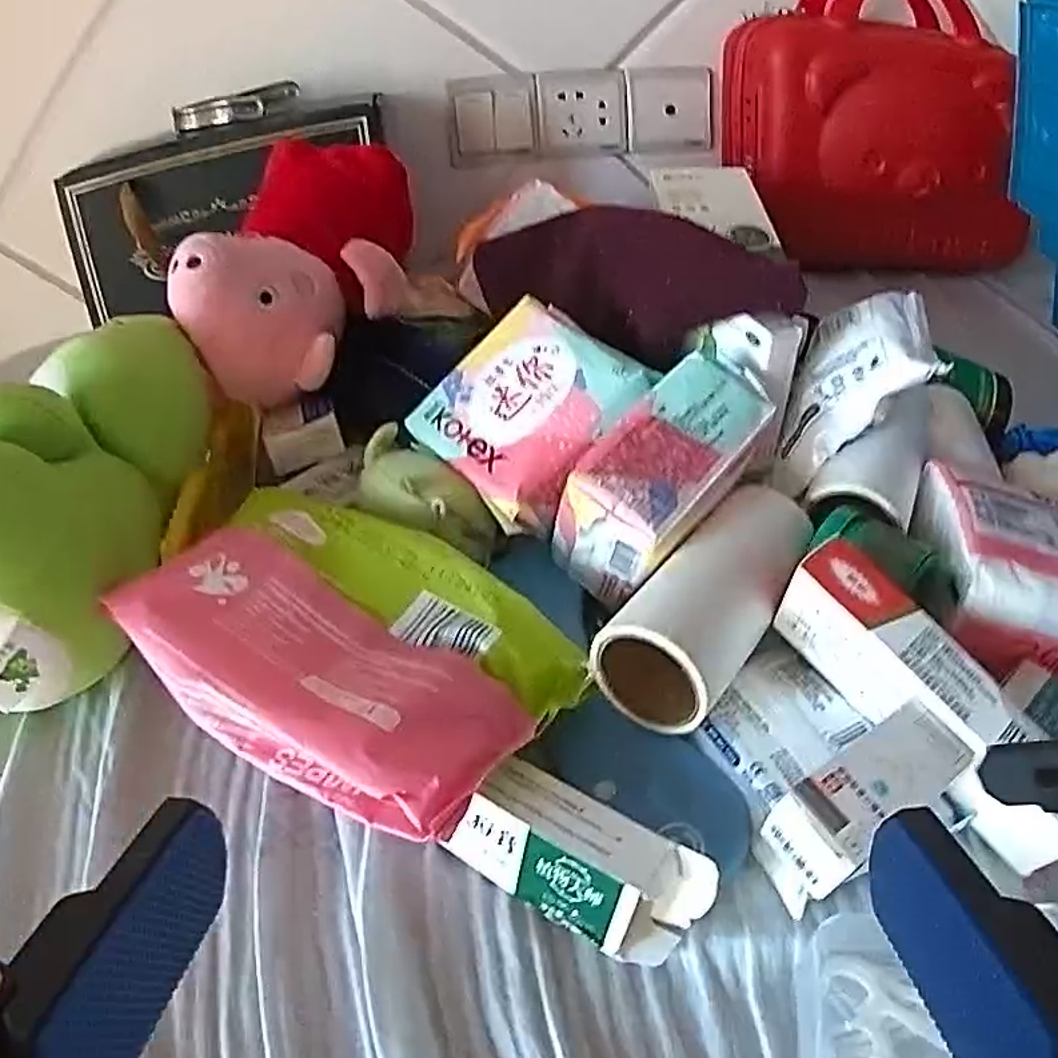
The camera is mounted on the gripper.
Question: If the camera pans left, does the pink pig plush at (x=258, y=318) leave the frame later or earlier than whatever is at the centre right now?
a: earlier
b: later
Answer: b

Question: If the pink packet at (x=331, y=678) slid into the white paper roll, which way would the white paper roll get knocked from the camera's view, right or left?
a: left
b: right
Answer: b

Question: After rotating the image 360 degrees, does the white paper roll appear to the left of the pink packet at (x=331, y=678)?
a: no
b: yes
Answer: a

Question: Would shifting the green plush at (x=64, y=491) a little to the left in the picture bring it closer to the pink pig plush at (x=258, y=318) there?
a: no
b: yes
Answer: a

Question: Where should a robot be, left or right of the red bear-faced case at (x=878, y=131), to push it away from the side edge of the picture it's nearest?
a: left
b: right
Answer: b

